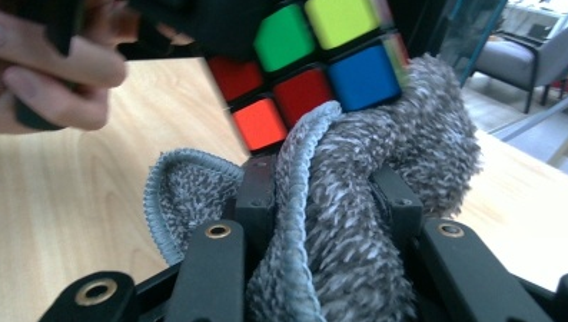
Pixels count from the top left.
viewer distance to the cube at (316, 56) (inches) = 4.6
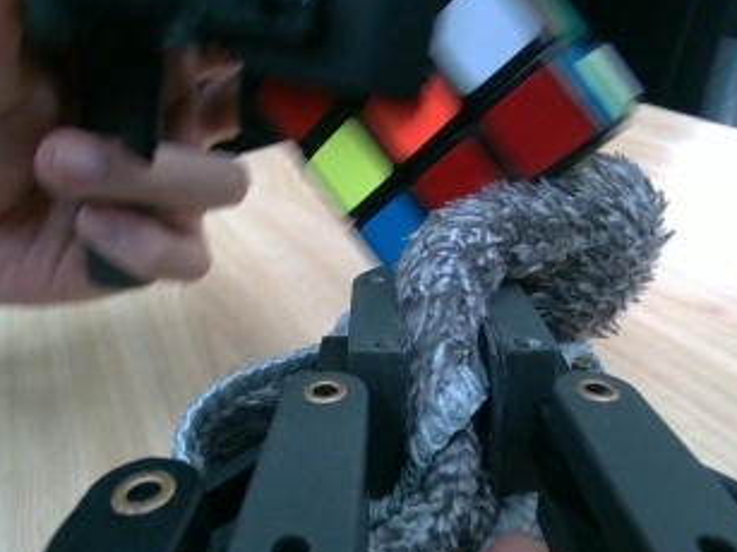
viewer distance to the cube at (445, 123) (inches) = 3.8
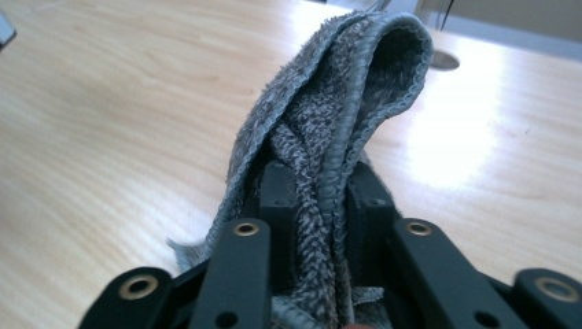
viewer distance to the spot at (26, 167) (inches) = 7.9
